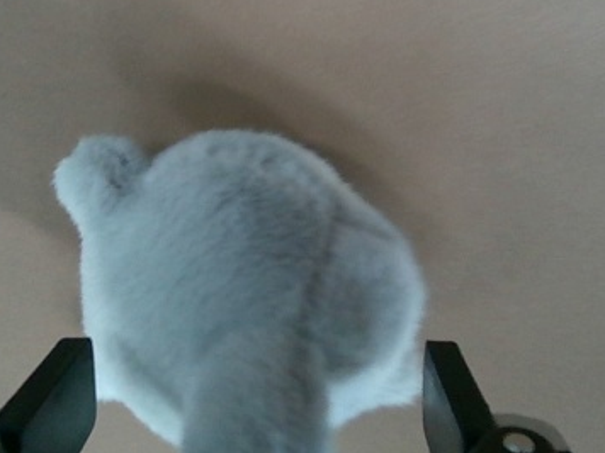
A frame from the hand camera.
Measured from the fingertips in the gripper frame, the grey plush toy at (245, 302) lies 1 millimetre left, 31 millimetres up and 26 millimetres back.
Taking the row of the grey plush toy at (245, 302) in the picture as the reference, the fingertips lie below it.
